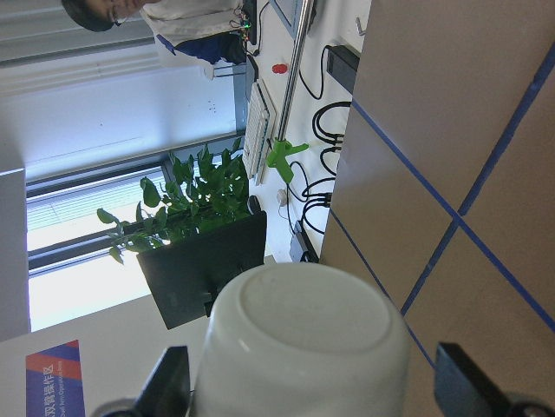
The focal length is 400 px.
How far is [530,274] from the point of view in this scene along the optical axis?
1.253 ft

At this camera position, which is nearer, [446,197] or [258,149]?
[446,197]

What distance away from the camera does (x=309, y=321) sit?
12.4 centimetres

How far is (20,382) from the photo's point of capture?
2.266 metres

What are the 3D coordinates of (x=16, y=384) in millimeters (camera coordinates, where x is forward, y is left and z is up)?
(2258, 1486, -992)

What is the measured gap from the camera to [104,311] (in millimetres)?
2587

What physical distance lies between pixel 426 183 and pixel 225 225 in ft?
1.856

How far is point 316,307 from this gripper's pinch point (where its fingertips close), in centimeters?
3.9

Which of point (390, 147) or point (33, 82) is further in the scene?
point (33, 82)

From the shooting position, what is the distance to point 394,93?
1.624 ft

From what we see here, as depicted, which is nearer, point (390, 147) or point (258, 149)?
point (390, 147)

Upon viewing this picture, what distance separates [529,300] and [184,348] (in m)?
0.374

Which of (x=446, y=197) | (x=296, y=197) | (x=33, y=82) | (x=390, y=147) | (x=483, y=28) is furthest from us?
(x=33, y=82)

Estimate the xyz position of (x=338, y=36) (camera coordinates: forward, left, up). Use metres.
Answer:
(0.712, -0.105, 0.304)

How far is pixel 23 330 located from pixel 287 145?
2.540 m

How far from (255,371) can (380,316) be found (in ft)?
0.139

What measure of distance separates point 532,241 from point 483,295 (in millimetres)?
104

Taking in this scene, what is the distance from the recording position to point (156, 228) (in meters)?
2.961

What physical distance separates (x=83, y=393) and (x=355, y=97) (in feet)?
7.715

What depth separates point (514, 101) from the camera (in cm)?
34.6

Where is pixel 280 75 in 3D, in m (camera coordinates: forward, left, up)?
(1.003, -0.003, 0.331)

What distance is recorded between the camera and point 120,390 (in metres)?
2.233

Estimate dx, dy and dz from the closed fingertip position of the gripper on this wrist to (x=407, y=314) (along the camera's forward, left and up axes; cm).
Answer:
(45.5, -18.3, -10.3)

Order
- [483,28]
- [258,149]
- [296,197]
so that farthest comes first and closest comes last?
1. [258,149]
2. [296,197]
3. [483,28]

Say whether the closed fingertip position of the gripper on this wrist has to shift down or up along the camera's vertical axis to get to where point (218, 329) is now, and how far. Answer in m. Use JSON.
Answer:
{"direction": "up", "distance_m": 0.020}

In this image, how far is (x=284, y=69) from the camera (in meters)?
0.955

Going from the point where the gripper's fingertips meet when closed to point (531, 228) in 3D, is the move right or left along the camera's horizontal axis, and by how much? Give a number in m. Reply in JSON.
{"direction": "right", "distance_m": 0.218}
